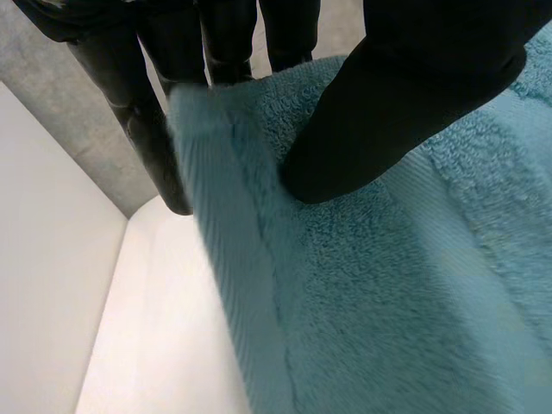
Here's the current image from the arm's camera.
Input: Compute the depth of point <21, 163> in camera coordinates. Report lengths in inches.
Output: about 17.0 in
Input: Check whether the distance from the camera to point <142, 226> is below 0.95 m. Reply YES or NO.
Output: YES
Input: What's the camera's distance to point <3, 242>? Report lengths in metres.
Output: about 0.327 m
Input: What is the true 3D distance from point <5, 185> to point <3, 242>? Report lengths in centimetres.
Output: about 9.0 cm
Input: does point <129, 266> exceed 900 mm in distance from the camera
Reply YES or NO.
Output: NO
